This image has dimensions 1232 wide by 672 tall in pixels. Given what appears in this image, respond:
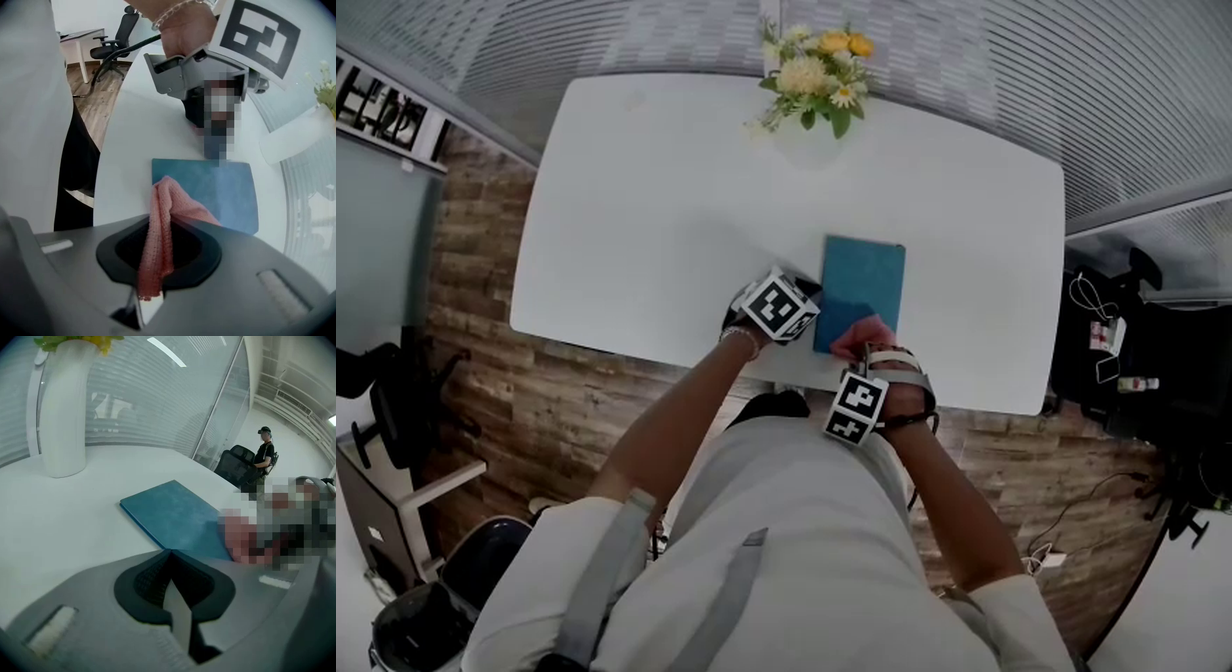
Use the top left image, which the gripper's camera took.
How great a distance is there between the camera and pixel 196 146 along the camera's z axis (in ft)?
0.559

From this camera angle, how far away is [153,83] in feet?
0.629

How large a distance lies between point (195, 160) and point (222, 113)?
0.077 meters

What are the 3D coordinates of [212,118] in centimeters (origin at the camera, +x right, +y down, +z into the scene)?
(5.2, -5.7, 10.3)

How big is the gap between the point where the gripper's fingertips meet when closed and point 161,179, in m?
0.042

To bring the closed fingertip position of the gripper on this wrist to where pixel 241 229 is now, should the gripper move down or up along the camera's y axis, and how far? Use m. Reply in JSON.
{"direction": "down", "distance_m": 0.065}

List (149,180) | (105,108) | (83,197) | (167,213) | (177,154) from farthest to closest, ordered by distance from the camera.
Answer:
(105,108) → (83,197) → (177,154) → (149,180) → (167,213)

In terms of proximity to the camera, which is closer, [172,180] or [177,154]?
[172,180]

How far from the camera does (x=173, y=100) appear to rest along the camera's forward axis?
19.1 cm

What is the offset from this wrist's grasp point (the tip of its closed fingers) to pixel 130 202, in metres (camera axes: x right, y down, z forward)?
(-0.033, -0.008, 0.007)

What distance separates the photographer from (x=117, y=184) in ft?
0.378

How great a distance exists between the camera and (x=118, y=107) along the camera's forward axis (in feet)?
0.479

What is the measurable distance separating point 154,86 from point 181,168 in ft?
0.665

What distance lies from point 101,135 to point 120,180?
1199mm

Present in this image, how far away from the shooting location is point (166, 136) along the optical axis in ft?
0.515

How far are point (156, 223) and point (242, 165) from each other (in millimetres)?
209

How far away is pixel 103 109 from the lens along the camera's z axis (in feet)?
3.569

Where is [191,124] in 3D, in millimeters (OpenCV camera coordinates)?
(46, -85, 183)

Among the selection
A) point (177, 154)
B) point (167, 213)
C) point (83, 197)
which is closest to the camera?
point (167, 213)

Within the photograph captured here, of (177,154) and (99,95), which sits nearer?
(177,154)

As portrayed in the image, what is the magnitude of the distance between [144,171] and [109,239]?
92 mm

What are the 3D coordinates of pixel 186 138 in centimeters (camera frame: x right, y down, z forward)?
(3.2, -5.2, 16.8)

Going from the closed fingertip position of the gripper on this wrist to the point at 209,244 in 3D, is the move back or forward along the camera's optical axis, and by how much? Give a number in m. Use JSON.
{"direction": "back", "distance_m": 0.056}

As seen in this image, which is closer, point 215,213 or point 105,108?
point 215,213

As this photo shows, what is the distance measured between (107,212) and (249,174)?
27.5 cm

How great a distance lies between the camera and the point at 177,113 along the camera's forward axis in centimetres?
18.1

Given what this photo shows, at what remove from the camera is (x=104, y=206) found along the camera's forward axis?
4.06 inches
